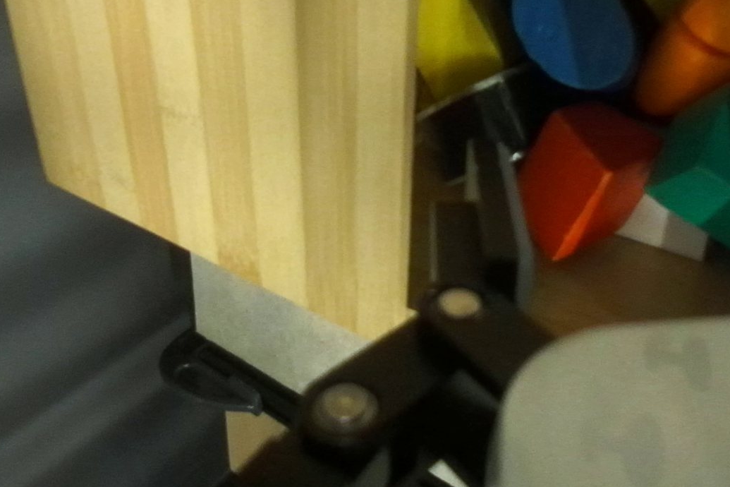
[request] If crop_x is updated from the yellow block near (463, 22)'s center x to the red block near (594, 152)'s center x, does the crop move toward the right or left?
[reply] right
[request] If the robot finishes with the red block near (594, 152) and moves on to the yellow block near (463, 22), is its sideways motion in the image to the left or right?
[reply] left
